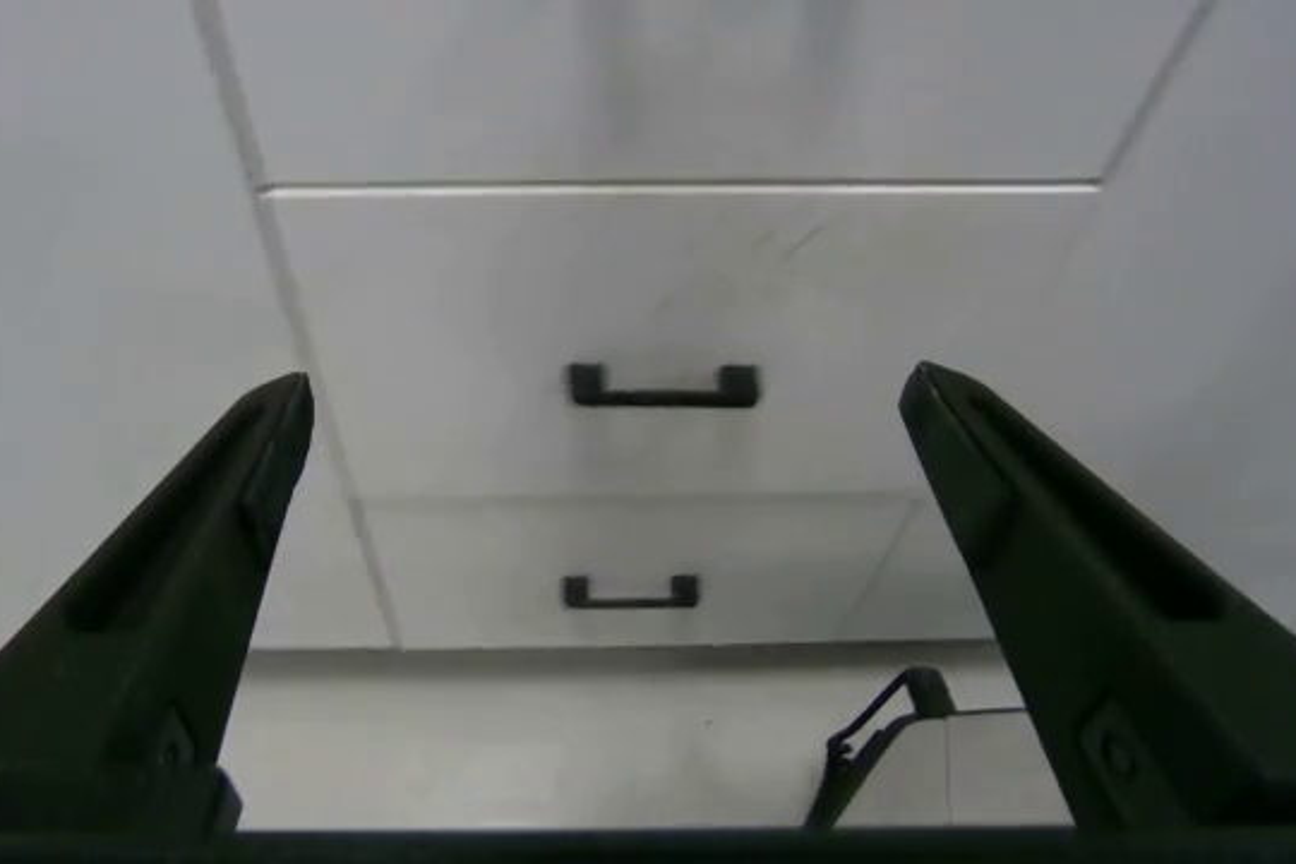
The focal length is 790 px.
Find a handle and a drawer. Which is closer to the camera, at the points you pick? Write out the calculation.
Handle: at (738, 392), depth ≈ 40.0 cm
Drawer: at (428, 87), depth ≈ 29.9 cm
Depths: 29.9 < 40.0
Answer: drawer
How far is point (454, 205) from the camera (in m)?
0.333
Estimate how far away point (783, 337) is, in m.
0.390
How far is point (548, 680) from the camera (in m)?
0.665
